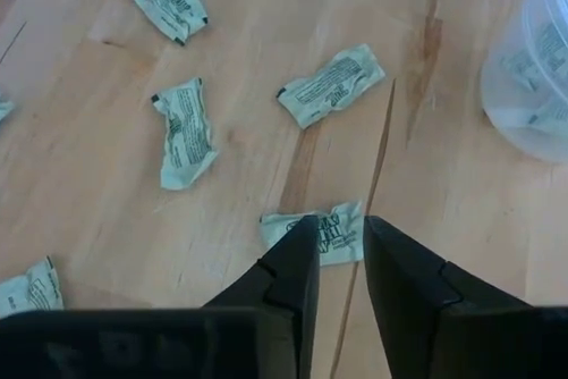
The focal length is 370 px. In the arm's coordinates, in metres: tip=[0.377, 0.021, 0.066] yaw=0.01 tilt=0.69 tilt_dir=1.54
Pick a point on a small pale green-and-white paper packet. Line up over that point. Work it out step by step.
Small pale green-and-white paper packet: at (192, 153)
Spot straight below the gripper: (330, 259)
Error right in the picture ≈ -0.068 m
Error up in the picture ≈ 0.051 m
Picture right, in the arm's axes = (cos(yaw), sin(yaw)) = (cos(0.01), sin(0.01)) = (1.000, 0.010)
Picture up, in the arm's axes = (-sin(yaw), cos(yaw)) = (-0.010, 1.000)
Move = error right · picture right + error up · picture up = -0.068 · (1.000, 0.010) + 0.051 · (-0.010, 1.000) = (-0.069, 0.050) m
Goal = tip + move = (0.377, 0.021) + (-0.069, 0.050) = (0.308, 0.071) m
Distance to move = √((-0.069)² + 0.050²) = 0.085 m
Lined up before moving (within 0.02 m)? 0.085 ≥ 0.02, so no
